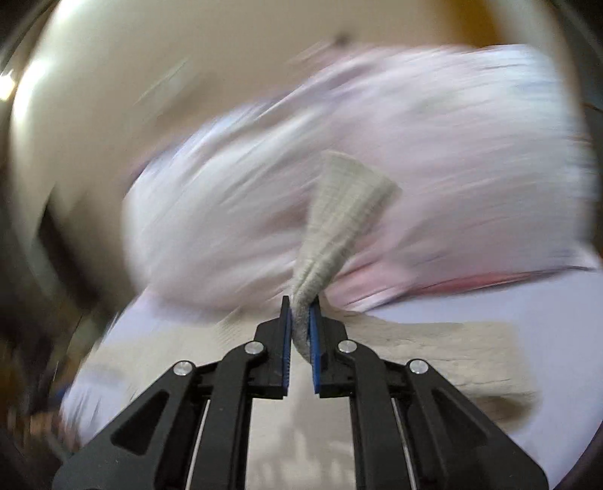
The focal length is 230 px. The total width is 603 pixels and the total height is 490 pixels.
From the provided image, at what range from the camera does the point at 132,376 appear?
0.30 meters

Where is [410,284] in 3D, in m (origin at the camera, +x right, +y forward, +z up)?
(0.152, 0.300, -0.048)

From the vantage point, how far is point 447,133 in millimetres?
202

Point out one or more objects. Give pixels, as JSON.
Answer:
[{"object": "ribbed beige sleeve cuff", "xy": [339, 211]}]

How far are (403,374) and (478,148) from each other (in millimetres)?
257

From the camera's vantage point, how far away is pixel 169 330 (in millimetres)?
385

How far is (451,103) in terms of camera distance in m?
0.18

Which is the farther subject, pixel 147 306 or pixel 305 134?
pixel 147 306

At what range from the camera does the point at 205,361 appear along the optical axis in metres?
0.30

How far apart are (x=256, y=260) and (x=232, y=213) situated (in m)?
0.08

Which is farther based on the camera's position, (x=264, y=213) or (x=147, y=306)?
(x=147, y=306)

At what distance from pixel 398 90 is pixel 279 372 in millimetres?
301

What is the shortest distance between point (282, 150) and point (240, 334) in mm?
275

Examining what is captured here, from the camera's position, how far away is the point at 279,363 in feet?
0.24

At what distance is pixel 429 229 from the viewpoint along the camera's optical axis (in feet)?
0.84

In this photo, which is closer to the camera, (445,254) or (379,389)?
(379,389)

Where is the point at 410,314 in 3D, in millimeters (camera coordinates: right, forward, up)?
(142, 274, -85)

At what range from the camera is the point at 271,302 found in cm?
36.9
